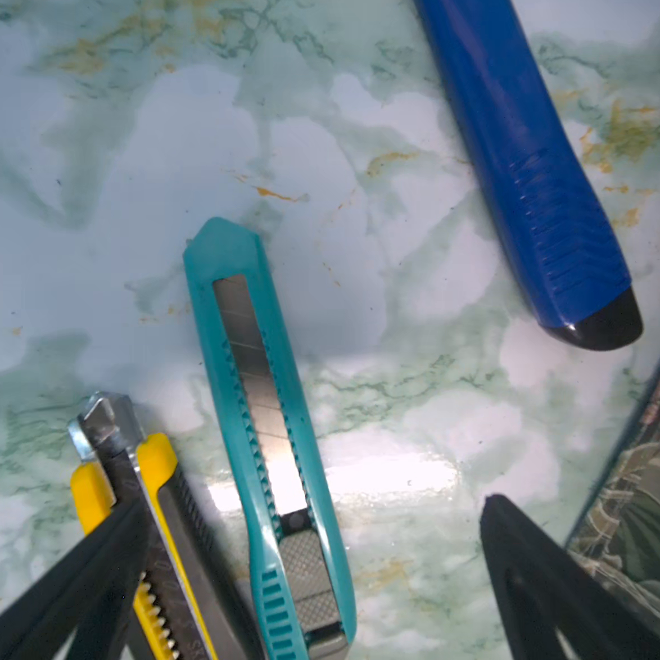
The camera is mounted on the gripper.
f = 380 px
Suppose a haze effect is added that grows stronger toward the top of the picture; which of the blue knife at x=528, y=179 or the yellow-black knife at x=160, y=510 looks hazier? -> the blue knife
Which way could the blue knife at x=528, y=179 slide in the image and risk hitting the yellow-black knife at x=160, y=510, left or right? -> left
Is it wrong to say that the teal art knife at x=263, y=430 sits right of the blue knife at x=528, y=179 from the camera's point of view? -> yes
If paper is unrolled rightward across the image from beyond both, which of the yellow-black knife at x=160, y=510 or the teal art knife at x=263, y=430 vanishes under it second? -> the teal art knife
